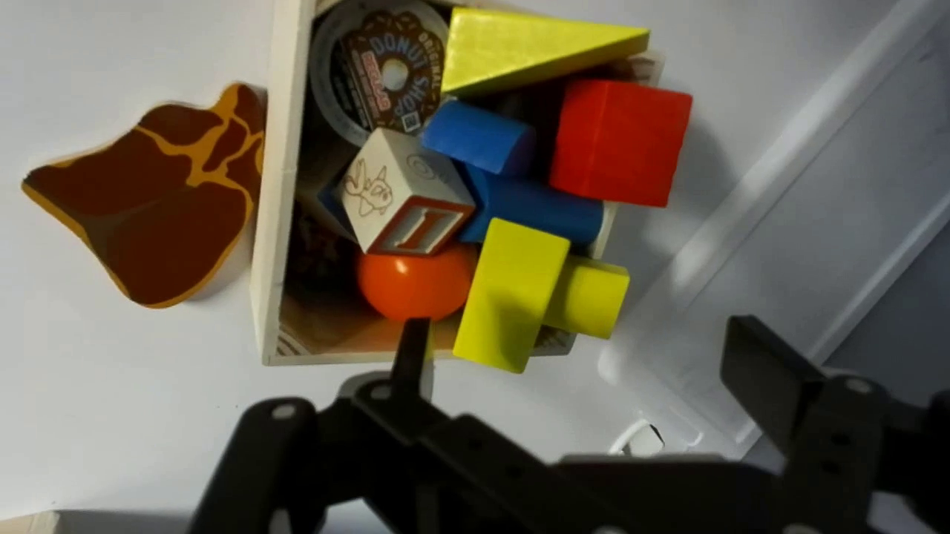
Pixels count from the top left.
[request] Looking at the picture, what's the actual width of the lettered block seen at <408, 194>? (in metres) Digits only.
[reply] 0.041
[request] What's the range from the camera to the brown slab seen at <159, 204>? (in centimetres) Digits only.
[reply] 19.7
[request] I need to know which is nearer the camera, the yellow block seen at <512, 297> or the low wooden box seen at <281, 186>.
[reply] low wooden box
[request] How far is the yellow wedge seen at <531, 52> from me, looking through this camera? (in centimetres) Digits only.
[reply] 16.2
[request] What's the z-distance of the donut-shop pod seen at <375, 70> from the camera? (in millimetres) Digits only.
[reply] 171
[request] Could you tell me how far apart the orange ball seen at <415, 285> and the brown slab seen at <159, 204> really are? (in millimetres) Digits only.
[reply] 96
